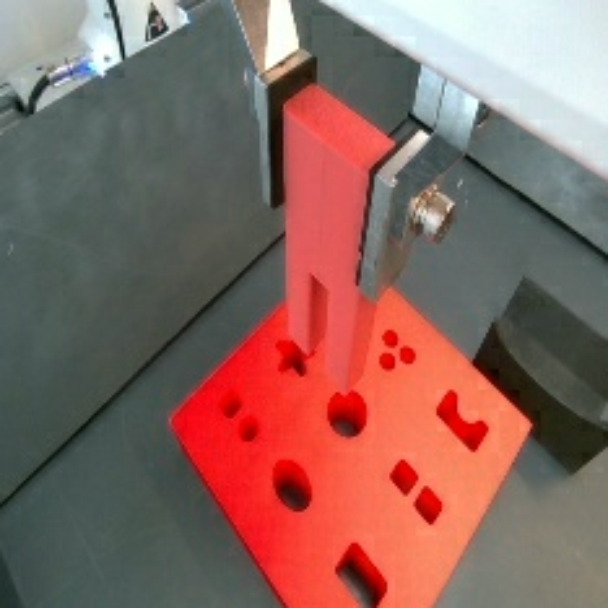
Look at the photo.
> Is it more than 20 cm from the camera to the spot at <476, 536>? (Y/N)
Y
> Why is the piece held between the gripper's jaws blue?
The piece held in the jaws is red, not blue.
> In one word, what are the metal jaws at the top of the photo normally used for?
Gripping
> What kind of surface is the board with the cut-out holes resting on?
A flat dark grey surface
> If you measured from the camera, would the spot at <139, 448> or the spot at <365, 536> be closer?
the spot at <365, 536>
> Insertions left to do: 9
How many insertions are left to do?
9 insertions
> How far back from the lens is the large red board seen at <331, 533> in cm?
31.4 cm
> From the camera's point of view, which is nearer: the spot at <601, 515> or the spot at <414, 11>?
the spot at <414, 11>
